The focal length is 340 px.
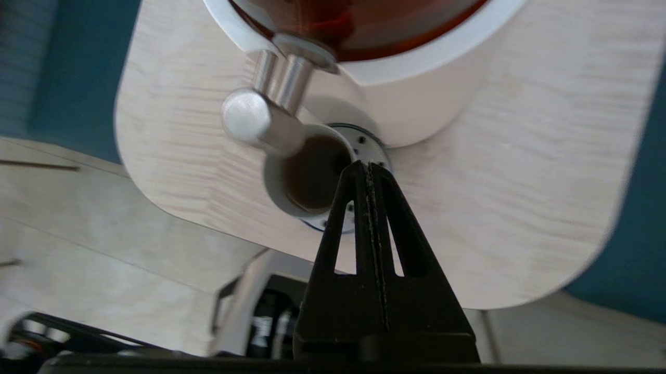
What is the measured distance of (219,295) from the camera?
3.395ft

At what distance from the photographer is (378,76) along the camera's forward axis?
17.9cm

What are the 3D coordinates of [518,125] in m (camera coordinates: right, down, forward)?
(0.201, -0.068, 0.362)

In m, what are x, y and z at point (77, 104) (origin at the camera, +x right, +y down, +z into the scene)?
(-0.675, -0.221, 0.880)

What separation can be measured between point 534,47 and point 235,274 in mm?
1136

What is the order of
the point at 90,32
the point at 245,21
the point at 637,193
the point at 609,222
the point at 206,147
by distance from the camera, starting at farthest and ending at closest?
the point at 90,32, the point at 637,193, the point at 206,147, the point at 609,222, the point at 245,21

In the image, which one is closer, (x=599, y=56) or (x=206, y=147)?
(x=599, y=56)

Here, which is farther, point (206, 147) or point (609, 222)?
point (206, 147)

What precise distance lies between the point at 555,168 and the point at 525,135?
0.047 meters

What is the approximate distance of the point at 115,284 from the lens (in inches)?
53.40

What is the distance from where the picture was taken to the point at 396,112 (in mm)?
249

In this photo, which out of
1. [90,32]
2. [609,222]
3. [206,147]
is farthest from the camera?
[90,32]

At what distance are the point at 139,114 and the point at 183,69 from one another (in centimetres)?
9.2

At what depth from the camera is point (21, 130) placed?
0.915 meters

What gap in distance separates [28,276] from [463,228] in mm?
1867

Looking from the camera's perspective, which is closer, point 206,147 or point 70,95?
point 206,147

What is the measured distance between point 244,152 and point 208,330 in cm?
106.1

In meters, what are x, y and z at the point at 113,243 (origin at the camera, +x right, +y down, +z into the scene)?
(-0.895, 0.228, 1.362)

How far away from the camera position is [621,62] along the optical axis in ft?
1.109

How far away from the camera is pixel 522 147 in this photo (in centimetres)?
36.1

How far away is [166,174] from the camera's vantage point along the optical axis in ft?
1.530

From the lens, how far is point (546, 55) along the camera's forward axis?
1.168ft

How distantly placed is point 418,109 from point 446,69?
70mm
